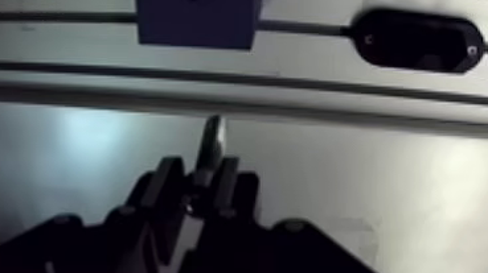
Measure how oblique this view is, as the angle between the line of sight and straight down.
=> 35°.
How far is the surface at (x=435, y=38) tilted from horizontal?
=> 62°.
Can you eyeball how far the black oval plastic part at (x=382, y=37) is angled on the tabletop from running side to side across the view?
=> 1°.
